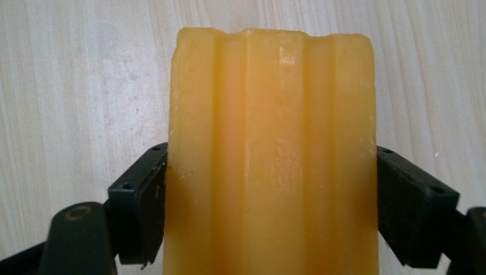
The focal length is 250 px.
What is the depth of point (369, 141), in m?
0.08
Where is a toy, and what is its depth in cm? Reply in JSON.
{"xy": [275, 143], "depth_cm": 7.8}
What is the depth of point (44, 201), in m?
0.16
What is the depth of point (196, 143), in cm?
7.9
